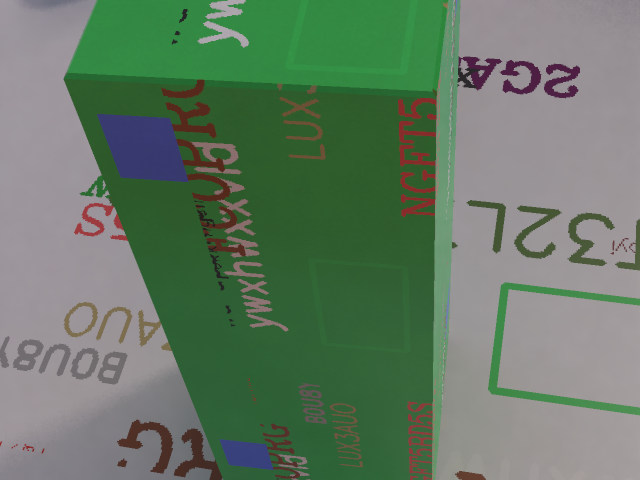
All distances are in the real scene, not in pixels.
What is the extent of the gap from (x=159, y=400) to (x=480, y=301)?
0.410ft

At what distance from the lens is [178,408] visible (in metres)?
0.366

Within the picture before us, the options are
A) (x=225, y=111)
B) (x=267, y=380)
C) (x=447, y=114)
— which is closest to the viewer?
(x=225, y=111)

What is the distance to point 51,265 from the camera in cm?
40.9

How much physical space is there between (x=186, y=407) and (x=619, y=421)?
0.152 m

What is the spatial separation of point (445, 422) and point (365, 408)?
0.291 ft

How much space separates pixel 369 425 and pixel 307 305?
61 mm

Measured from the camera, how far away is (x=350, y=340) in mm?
245

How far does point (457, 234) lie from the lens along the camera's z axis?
1.317ft

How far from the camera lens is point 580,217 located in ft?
1.317

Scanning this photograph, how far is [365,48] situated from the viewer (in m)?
0.181

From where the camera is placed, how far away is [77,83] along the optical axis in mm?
185

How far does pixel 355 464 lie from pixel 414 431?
3.2 centimetres

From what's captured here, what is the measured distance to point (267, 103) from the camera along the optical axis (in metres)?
0.181

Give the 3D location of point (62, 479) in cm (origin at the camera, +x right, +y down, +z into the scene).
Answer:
(-9.0, 8.4, 35.3)

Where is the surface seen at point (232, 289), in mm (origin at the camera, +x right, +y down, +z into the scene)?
(-20, 11, 234)

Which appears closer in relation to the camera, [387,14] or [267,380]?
[387,14]

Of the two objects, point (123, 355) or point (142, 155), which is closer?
point (142, 155)

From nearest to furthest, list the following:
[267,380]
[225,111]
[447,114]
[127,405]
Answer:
1. [225,111]
2. [447,114]
3. [267,380]
4. [127,405]

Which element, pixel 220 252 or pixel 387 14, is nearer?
pixel 387 14

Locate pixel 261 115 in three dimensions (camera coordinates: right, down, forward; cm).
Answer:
(-1.1, -2.3, 18.4)

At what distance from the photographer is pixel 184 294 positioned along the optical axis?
0.239 m
